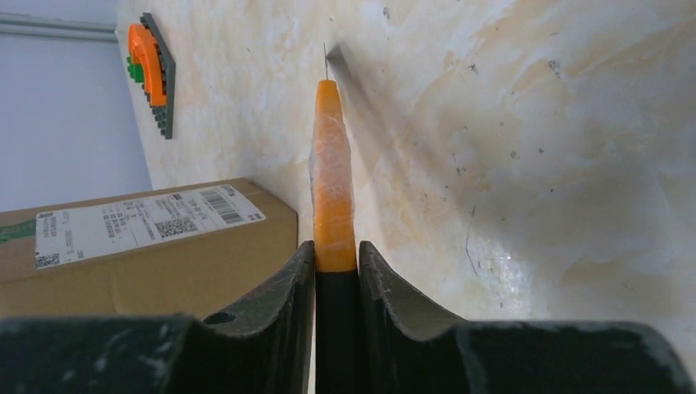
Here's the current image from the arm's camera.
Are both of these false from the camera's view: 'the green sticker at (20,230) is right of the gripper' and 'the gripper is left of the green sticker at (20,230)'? yes
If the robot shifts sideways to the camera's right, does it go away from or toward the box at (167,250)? away from
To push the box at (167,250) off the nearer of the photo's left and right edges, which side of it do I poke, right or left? right
